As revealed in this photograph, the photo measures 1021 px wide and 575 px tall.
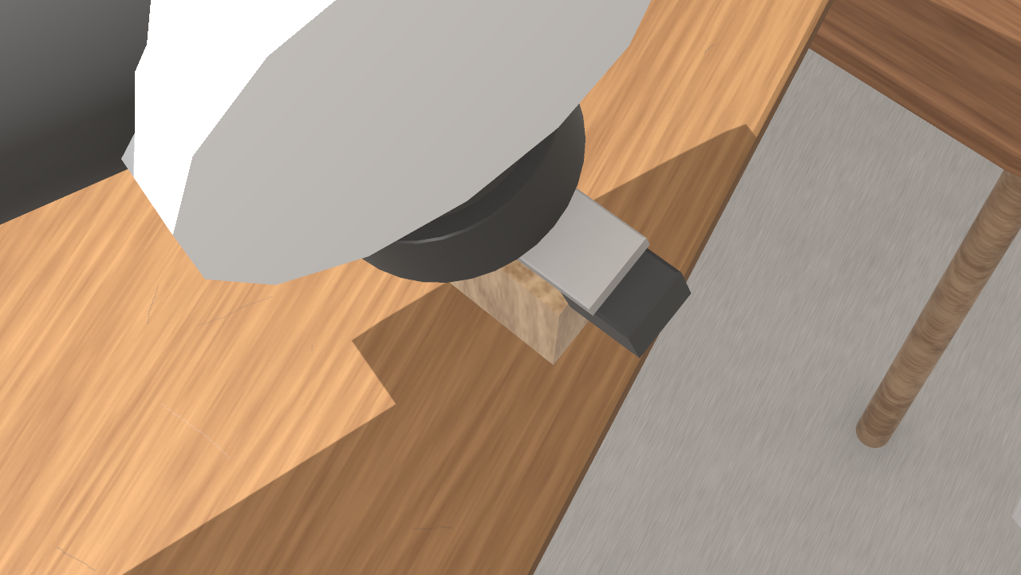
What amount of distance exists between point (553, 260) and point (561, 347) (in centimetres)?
11.8

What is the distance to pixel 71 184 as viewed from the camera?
0.377 m

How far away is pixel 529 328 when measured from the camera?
0.623m

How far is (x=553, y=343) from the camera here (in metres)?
0.614

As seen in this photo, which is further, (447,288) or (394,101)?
(447,288)

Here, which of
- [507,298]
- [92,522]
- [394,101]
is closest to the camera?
[394,101]

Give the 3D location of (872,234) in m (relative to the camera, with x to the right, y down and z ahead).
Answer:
(0.297, -0.043, 1.842)

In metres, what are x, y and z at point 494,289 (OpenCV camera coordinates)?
(-0.004, 0.001, 0.600)

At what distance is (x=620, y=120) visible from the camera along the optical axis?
2.607 ft

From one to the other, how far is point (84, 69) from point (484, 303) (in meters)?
0.303

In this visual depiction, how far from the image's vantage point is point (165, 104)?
358mm

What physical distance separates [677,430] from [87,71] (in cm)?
141.7

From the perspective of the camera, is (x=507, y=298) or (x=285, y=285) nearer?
(x=507, y=298)

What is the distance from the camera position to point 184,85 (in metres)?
0.355

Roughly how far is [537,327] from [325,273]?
0.548ft

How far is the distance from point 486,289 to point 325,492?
0.140 m

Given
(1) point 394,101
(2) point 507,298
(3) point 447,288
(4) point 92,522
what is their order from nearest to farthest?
1. (1) point 394,101
2. (2) point 507,298
3. (4) point 92,522
4. (3) point 447,288

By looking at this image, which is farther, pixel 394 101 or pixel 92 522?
pixel 92 522

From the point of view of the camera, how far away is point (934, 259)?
1837 millimetres

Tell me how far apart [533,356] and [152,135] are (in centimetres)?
39.4

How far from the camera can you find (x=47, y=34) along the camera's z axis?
1.144ft

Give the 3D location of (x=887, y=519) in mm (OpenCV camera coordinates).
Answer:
(291, 179, 1732)

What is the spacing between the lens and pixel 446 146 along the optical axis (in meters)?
0.411
